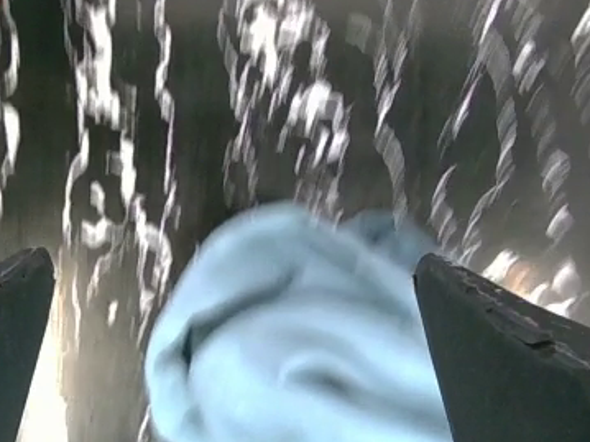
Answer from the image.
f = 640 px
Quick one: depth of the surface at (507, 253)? The camera is 15.9 inches from the surface at (507, 253).
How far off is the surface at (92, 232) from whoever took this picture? Estimated at 14.5 inches.
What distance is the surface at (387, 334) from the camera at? Roughly 12.4 inches from the viewpoint.
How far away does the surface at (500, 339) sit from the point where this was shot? The depth is 4.3 inches.
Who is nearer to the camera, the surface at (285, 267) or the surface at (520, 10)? The surface at (285, 267) sits closer.
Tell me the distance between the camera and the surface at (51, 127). The surface at (51, 127) sits about 14.3 inches away.
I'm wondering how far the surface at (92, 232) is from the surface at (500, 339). It's about 11.8 inches.
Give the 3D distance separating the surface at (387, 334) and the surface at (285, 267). 2.5 inches
